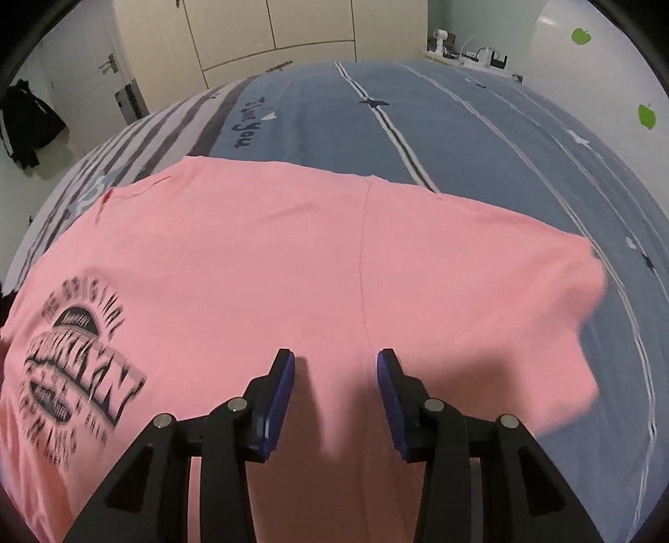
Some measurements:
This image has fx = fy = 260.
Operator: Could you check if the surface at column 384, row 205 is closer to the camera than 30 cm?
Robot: Yes
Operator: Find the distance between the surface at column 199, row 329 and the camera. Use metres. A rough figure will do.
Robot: ~0.14 m
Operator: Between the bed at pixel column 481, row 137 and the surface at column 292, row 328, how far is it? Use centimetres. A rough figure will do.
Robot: ~33 cm
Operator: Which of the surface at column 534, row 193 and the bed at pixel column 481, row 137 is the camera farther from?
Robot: The bed at pixel column 481, row 137
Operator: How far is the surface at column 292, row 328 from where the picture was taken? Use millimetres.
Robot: ~137 mm
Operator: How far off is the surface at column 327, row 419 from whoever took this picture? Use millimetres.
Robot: ~111 mm
